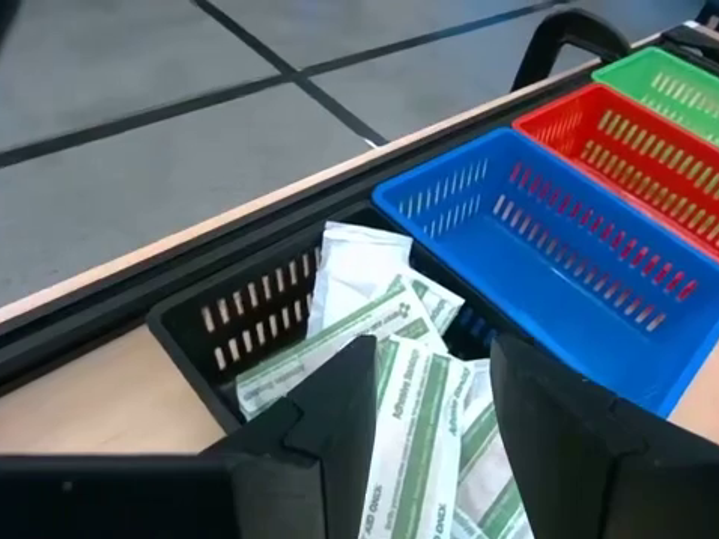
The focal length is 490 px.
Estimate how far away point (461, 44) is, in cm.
252.8
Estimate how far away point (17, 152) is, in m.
1.517
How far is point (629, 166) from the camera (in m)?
0.353
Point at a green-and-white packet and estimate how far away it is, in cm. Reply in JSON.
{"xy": [394, 315], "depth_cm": 20.2}
